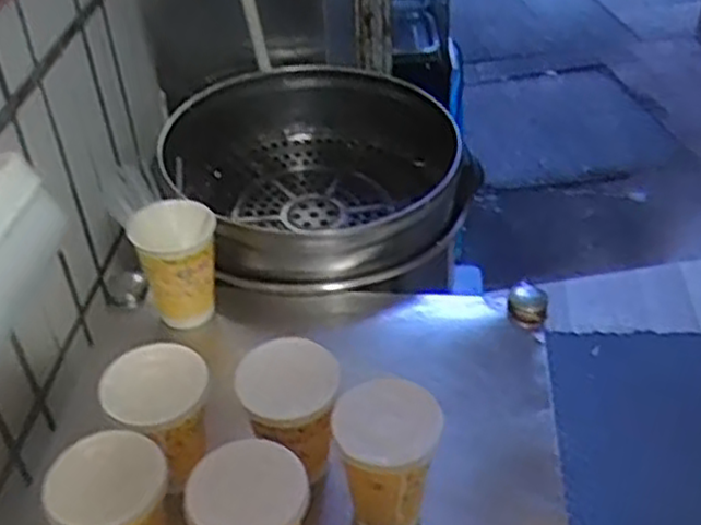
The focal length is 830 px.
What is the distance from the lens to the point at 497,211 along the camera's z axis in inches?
84.26

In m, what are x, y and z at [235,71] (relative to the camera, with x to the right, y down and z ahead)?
(-0.145, -0.241, 1.044)

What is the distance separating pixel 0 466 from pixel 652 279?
153.0 cm

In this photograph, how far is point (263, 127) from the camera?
1.082 metres

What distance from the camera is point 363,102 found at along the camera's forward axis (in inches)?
40.10

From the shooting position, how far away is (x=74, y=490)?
1.790 feet

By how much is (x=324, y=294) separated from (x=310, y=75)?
32.6cm

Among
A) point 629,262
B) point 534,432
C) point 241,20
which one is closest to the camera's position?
point 534,432

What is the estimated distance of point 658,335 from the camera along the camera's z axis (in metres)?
1.756

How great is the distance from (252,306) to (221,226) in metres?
0.093

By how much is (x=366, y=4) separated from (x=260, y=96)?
1.494 ft

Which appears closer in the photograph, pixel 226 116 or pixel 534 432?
pixel 534 432

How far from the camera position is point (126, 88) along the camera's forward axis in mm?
972

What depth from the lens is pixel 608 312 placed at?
6.013 feet

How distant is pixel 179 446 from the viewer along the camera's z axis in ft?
2.014

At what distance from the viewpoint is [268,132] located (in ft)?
3.547

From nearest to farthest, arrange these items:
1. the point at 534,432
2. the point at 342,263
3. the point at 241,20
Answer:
the point at 534,432 < the point at 342,263 < the point at 241,20

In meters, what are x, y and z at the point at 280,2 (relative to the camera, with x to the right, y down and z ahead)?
(-0.086, -0.316, 1.007)

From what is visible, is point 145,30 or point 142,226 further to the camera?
point 145,30

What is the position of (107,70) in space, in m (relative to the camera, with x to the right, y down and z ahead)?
(-0.269, -0.213, 0.922)

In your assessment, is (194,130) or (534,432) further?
(194,130)

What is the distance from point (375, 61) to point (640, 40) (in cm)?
157.1
